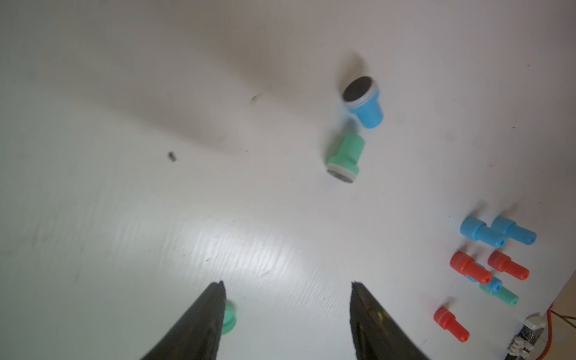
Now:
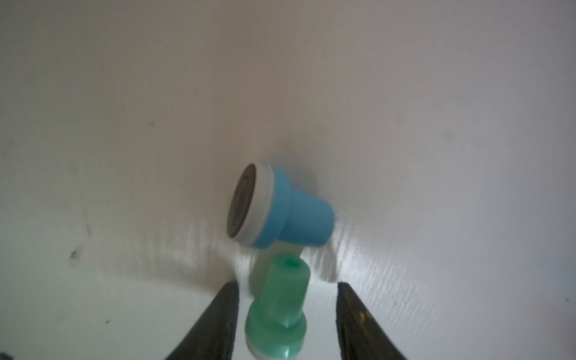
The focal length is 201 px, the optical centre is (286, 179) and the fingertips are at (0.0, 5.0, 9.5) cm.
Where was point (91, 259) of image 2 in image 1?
[261, 104]
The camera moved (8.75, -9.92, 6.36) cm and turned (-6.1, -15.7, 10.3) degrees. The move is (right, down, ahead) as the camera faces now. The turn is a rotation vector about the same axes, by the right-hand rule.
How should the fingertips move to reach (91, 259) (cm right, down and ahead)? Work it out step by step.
Match in image 1: (261, 104)
Lens distortion: small
Corrected for the turn = (261, 104) rotated by (6.1, 15.7, -10.3) degrees = (301, 80)
Shift in x = 301 − 91 = 210 px
Pixels from centre = 301 − 286 = 15 px
Depth = (focal length × move right − pixels from centre × move ahead) ÷ shift = (201 × 8.75 − 15 × 6.36) ÷ 210 = (1758.75 − 95.4) ÷ 210 = 1663.35 ÷ 210 = 7.9 cm
Right of the camera = (x − centre x) × depth ÷ focal length = (91 − 286) × 7.9 ÷ 201 = -7.7 cm
Down from the camera = (y − centre y) × depth ÷ focal length = (259 − 179) × 7.9 ÷ 201 = 3.1 cm
From the fingertips = (right, down, depth) − fingertips = (-7.7, 3.1, 7.9) − (0.0, 5.0, 9.5) = (-7.7, -1.9, -1.6) cm
Between the fingers? no
